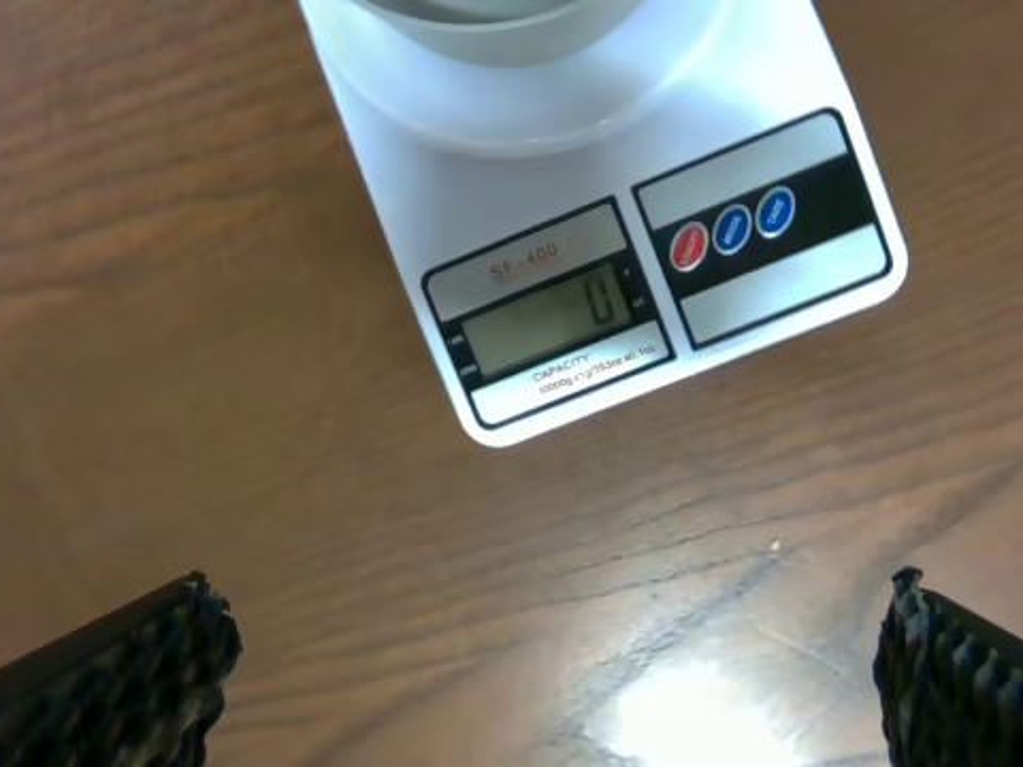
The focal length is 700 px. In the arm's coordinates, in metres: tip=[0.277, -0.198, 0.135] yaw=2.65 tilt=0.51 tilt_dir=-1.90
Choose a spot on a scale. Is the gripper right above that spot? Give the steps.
Scale: at (636, 216)
Spot straight below the gripper: (593, 502)
Gap right in the picture ≈ 0.014 m
Gap up in the picture ≈ 0.093 m
Picture right, in the arm's axes = (cos(yaw), sin(yaw)) = (cos(2.65), sin(2.65)) = (-0.882, 0.472)
Picture up, in the arm's axes = (-sin(yaw), cos(yaw)) = (-0.472, -0.882)
Move = gap right · picture right + gap up · picture up = 0.014 · (-0.882, 0.472) + 0.093 · (-0.472, -0.882) = (-0.056, -0.075) m
New position = tip + move = (0.277, -0.198) + (-0.056, -0.075) = (0.221, -0.273) m
Length of the move = √((-0.056)² + (-0.075)²) = 0.094 m
Lined up (within 0.02 m)? 0.094 ≥ 0.02, so no
